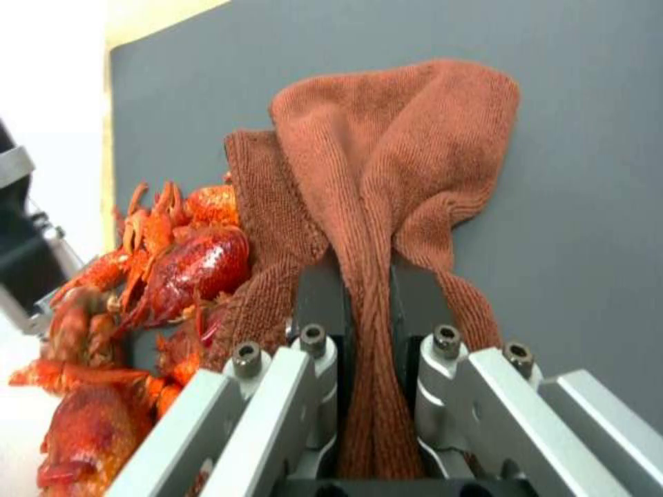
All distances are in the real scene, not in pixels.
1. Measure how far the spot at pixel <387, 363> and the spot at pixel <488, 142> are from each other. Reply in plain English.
In the real scene, the spot at pixel <387, 363> and the spot at pixel <488, 142> are separated by 10.5 cm, point to point.
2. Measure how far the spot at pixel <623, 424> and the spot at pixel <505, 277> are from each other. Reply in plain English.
In the real scene, the spot at pixel <623, 424> and the spot at pixel <505, 277> are separated by 10.1 cm, point to point.
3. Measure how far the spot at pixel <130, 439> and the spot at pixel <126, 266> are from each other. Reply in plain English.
In the real scene, the spot at pixel <130, 439> and the spot at pixel <126, 266> are separated by 6.7 cm, point to point.
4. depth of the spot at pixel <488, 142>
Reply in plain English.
The distance between the camera and the spot at pixel <488, 142> comes out to 16.1 cm.
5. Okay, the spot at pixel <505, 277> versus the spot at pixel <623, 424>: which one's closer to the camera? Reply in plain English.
Checking the spot at pixel <505, 277> against the spot at pixel <623, 424>, the one with less depth is the spot at pixel <623, 424>.
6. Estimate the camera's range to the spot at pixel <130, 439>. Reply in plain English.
The spot at pixel <130, 439> appears at a camera distance of 11.8 cm.
